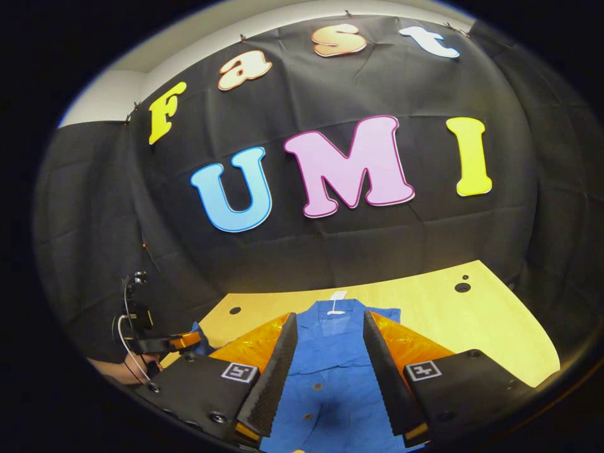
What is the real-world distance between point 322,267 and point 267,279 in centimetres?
24.8

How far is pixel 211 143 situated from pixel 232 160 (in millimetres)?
132

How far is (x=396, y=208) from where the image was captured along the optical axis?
58.1 cm

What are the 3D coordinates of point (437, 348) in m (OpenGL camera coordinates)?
(0.070, -0.074, -0.070)

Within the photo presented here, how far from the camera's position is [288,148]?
23.70 inches

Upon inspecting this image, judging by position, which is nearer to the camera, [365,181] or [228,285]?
[365,181]

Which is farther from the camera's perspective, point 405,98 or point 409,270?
point 409,270

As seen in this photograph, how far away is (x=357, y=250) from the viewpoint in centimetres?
66.9

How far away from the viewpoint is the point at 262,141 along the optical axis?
2.027 ft

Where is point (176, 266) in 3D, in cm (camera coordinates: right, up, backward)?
(-62.3, -21.2, -83.6)

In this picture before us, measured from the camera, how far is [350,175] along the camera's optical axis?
0.581 metres

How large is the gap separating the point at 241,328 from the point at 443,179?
89.0 centimetres

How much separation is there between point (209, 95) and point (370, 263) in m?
0.981

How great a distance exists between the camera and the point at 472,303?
0.382m

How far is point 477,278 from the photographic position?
1.538 feet

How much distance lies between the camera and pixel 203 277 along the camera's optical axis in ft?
2.965

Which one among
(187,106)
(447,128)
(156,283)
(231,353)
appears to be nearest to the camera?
(231,353)

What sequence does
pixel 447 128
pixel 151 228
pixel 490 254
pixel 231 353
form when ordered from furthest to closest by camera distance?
pixel 151 228, pixel 490 254, pixel 447 128, pixel 231 353

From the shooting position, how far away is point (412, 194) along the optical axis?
55.0 cm

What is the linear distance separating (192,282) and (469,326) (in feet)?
3.678

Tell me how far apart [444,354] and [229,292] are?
991 mm

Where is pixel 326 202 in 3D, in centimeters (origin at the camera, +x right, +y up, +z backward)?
(7.8, 8.6, -63.6)

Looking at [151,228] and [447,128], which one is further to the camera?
[151,228]
